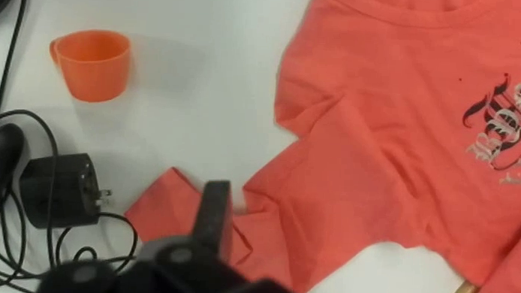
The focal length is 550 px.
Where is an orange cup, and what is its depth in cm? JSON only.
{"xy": [92, 67], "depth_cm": 41.5}
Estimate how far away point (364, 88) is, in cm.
45.6
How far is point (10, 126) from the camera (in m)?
0.48
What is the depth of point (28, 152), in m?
0.50
